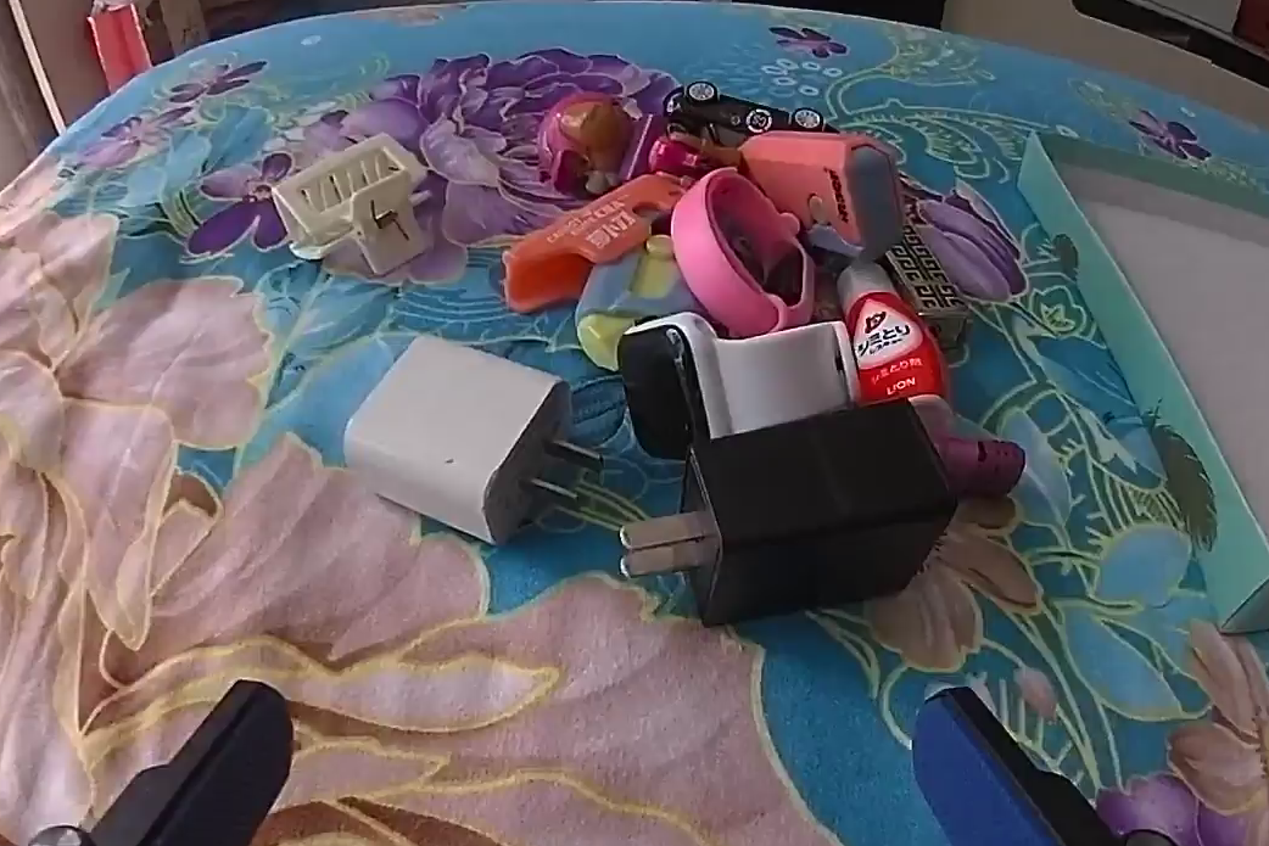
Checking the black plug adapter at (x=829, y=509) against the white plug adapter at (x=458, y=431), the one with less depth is the black plug adapter.
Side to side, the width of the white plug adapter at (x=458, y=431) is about 4.8 centimetres.
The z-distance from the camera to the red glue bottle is 19.1 centimetres.
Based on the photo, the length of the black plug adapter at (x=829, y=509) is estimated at 6.7 centimetres.
